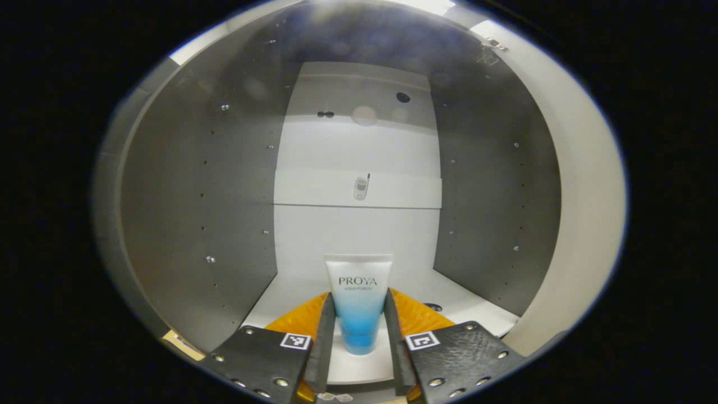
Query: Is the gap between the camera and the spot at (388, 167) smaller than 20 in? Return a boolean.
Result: True
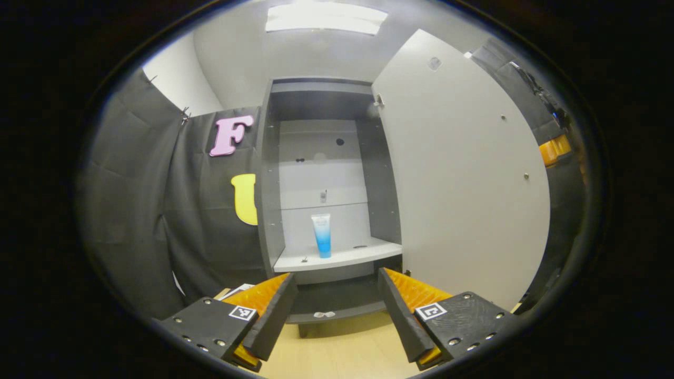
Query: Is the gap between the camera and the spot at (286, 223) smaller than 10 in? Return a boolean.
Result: False
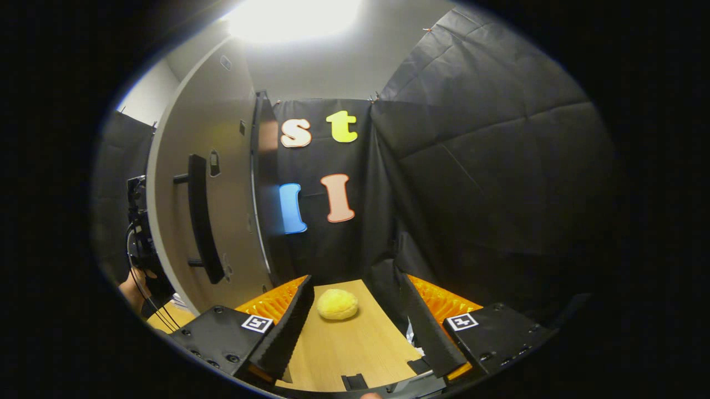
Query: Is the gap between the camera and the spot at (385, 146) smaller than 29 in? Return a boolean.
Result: False
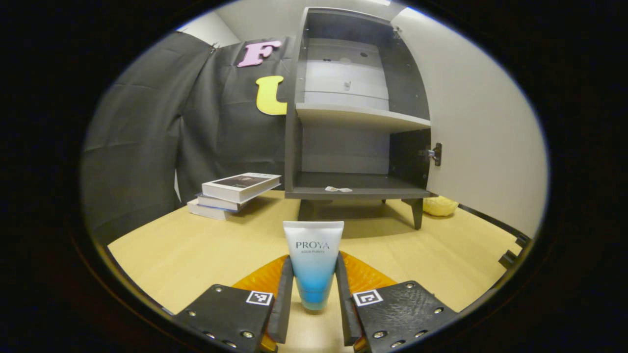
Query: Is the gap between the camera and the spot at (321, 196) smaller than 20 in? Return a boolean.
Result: True
